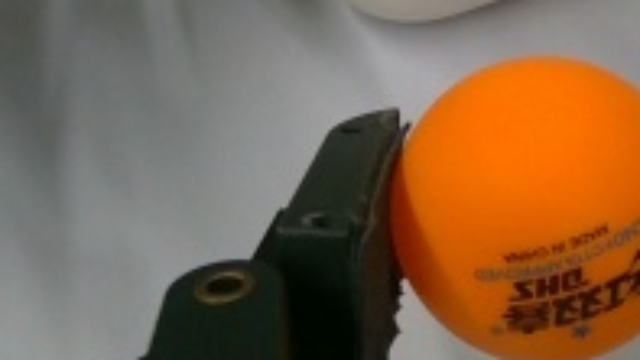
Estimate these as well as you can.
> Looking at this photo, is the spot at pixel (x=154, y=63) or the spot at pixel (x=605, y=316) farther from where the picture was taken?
the spot at pixel (x=154, y=63)
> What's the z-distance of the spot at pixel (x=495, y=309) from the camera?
around 6.8 cm
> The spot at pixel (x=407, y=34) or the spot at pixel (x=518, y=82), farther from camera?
the spot at pixel (x=407, y=34)
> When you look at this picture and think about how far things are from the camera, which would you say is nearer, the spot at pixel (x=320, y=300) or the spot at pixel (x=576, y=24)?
the spot at pixel (x=320, y=300)
